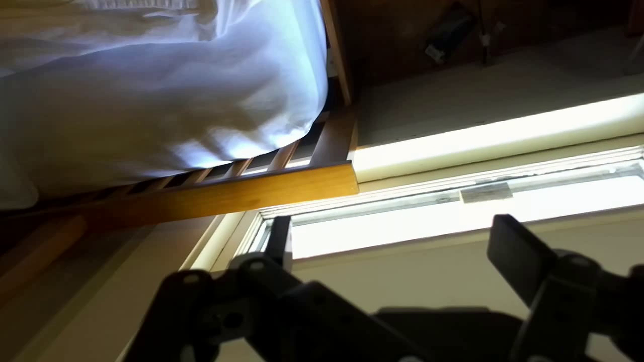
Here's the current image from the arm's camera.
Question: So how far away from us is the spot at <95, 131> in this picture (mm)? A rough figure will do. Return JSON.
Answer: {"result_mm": 770}

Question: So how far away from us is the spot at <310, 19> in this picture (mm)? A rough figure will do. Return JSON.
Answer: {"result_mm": 759}

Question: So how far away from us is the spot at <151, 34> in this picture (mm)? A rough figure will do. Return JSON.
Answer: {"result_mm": 611}

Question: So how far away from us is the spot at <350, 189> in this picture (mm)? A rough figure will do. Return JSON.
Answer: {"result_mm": 649}

